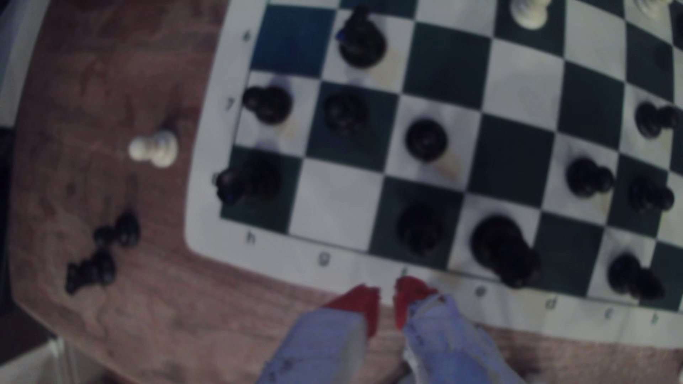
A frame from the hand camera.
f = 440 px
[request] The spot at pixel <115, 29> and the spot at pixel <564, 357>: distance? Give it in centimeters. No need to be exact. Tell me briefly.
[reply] Roughly 31 cm in a straight line.
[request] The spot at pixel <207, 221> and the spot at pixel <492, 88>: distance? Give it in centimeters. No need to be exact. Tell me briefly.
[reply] Roughly 15 cm in a straight line.
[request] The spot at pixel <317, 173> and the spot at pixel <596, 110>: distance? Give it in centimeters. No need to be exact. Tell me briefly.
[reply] Roughly 14 cm in a straight line.
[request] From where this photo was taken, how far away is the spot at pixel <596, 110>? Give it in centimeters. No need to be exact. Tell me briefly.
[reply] Somewhere near 18 cm.
